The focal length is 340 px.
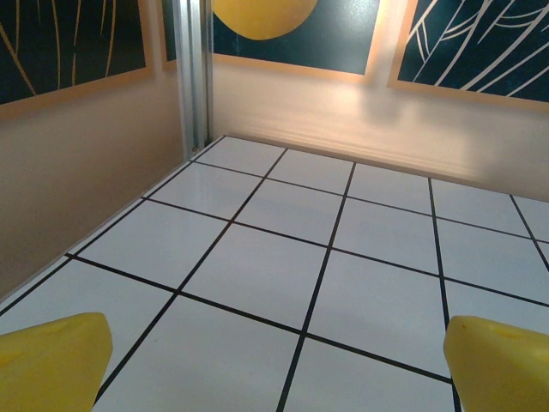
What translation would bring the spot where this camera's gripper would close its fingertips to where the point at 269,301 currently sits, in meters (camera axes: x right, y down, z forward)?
(-0.004, 0.037, 0.165)

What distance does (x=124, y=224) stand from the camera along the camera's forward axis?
0.325 m

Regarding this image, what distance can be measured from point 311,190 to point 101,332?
1.090 feet

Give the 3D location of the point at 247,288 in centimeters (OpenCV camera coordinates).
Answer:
(-2.0, 6.4, 26.8)

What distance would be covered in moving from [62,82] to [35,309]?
201 mm

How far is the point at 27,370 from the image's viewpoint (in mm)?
64

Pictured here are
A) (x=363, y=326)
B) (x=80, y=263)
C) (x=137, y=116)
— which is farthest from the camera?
(x=137, y=116)

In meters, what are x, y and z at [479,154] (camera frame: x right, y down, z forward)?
(0.268, -0.070, 0.437)

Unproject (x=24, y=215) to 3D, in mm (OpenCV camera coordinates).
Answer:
(-215, 6, 290)

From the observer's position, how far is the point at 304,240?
32.5 cm

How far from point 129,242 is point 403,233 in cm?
26.6

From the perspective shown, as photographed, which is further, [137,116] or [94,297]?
[137,116]

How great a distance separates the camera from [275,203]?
37.5 cm

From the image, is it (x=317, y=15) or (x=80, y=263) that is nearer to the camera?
(x=80, y=263)

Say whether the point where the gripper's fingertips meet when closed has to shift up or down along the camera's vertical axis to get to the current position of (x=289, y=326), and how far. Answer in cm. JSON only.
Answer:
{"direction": "down", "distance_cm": 5.0}

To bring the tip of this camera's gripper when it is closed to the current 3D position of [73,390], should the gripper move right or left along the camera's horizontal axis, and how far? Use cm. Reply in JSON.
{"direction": "left", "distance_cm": 4.8}

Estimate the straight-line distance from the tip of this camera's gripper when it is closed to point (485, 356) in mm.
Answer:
50

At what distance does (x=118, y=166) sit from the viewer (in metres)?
0.390

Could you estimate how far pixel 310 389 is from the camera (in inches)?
8.02

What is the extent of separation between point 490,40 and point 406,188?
0.188 metres

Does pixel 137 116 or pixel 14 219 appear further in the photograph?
pixel 137 116

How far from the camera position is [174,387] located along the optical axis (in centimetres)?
19.9

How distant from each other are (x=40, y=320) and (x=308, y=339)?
18.4cm

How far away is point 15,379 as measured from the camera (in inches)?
2.44

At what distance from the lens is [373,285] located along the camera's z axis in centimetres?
28.1

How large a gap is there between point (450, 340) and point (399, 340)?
161mm

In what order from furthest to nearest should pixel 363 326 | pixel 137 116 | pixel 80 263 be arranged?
pixel 137 116 → pixel 80 263 → pixel 363 326
